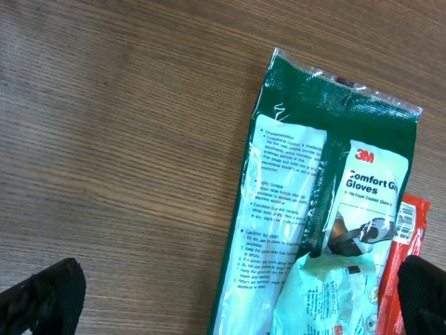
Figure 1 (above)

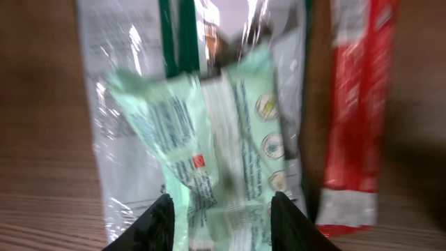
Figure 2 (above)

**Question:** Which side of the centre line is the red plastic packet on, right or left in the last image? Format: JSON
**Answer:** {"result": "right"}

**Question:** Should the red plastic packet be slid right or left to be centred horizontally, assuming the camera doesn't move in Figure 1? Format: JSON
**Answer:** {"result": "left"}

